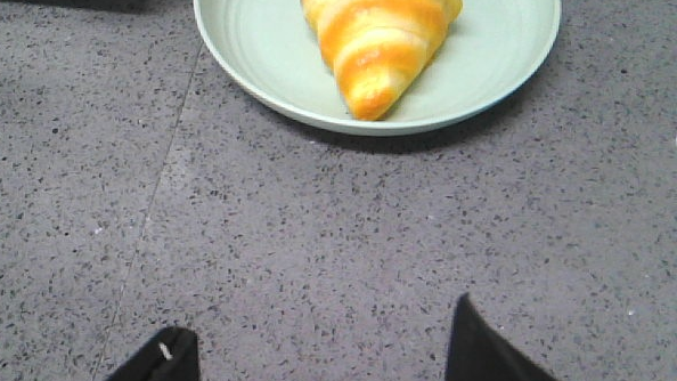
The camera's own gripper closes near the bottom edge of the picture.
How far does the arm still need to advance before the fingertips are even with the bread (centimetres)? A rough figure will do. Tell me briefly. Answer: Looks like 19 cm.
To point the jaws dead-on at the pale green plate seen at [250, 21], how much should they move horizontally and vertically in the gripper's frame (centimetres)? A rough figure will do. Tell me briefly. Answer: The gripper should go 4 cm left and 6 cm up.
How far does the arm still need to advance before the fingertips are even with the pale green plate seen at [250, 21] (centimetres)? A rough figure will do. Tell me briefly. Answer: Looks like 25 cm.
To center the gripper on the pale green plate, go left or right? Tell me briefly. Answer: Left for the pale green plate.
